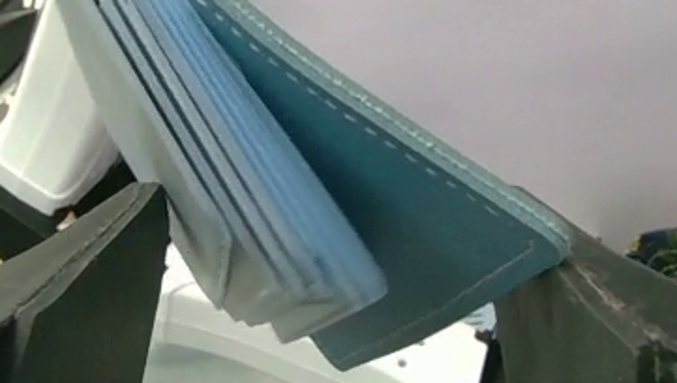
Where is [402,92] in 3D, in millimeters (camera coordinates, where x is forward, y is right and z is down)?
(733, 58, -91)

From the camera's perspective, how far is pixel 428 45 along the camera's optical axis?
2.298ft

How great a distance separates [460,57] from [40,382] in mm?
637

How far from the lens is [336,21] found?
0.709 meters

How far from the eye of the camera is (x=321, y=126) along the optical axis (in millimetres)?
111

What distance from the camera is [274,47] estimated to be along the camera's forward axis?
0.353 ft

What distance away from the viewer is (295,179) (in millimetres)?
115

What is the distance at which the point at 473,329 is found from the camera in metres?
0.477

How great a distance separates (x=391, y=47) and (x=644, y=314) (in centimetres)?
63.9

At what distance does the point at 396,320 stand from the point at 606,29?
0.584 meters

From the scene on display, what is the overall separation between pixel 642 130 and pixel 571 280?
2.102 ft

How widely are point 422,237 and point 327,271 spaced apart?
0.014 m

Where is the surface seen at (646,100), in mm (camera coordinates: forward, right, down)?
(679, 260, -78)

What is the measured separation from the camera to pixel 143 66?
0.112m

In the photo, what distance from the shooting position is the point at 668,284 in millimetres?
98

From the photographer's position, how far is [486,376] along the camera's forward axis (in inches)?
17.87

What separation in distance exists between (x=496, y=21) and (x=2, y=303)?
62.5cm

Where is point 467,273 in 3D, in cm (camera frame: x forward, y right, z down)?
(11.5, 1.8, 1.1)
